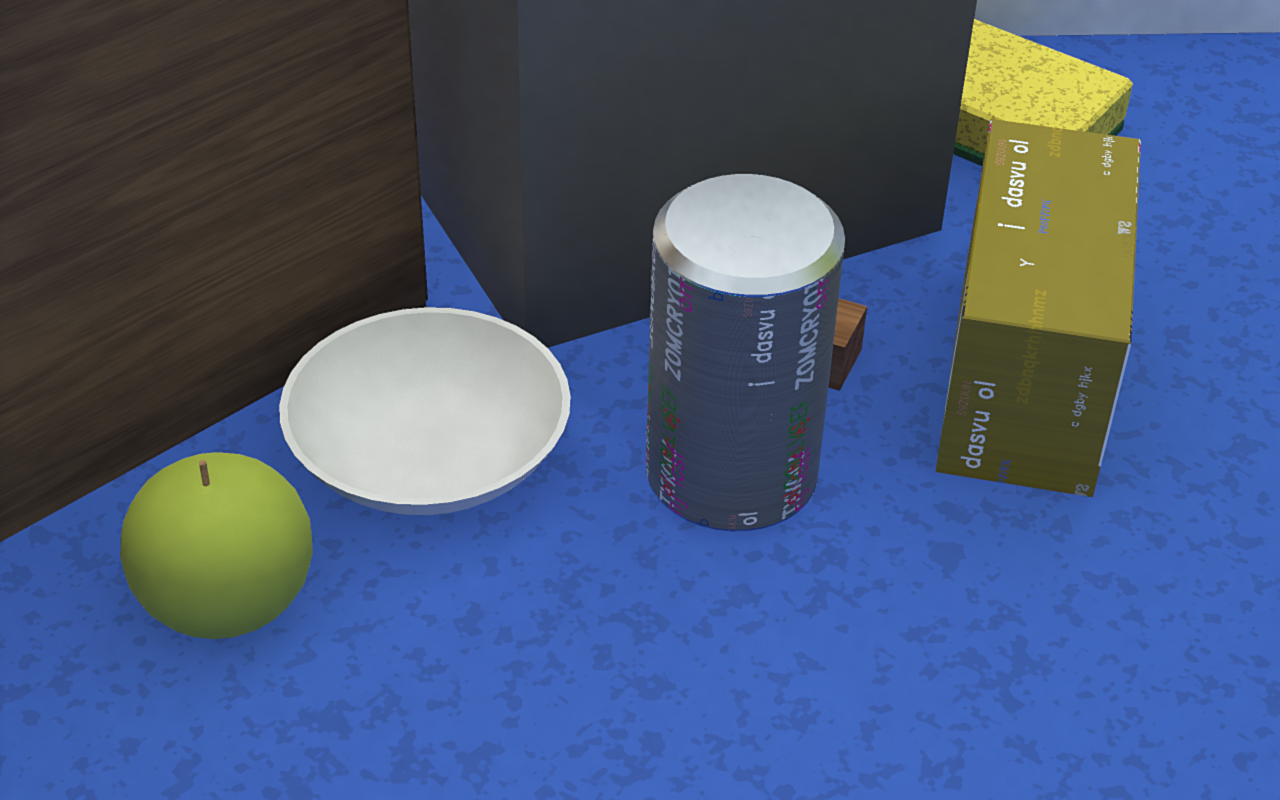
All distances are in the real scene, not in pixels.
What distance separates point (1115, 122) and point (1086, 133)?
13.4 centimetres

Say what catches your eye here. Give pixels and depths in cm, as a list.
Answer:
- can (740,349): 68.2 cm

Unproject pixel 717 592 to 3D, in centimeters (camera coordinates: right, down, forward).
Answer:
(2.8, 7.0, 72.5)

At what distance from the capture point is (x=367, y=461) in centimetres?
76.5

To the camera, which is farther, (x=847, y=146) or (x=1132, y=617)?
(x=847, y=146)

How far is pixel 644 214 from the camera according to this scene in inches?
31.44

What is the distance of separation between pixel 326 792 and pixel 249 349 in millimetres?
196

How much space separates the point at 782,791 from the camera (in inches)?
26.04

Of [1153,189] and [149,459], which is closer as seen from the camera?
[149,459]

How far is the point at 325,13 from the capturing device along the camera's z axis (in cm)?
71.4

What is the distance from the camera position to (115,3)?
64.8 centimetres

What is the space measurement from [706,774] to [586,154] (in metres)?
0.244

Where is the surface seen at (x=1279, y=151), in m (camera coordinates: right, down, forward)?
(0.299, -0.116, 0.935)

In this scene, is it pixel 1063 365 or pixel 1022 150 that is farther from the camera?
pixel 1022 150

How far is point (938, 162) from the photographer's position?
85.6cm

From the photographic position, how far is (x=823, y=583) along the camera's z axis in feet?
2.394

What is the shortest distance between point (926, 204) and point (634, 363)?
0.507 feet

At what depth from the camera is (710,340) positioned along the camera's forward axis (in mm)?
682
